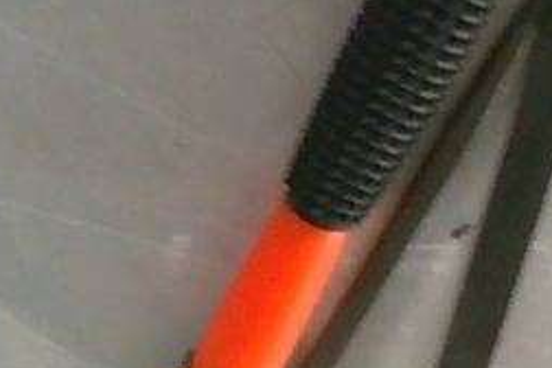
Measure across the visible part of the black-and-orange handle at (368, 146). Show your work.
True size ≈ 1.2 cm
Opposite edges: (311, 116), (400, 163)
Size in the image = √((400 - 311)² + (163 - 116)²) = 101 px
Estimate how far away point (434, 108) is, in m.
0.101
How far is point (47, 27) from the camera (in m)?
0.106
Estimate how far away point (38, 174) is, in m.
0.115
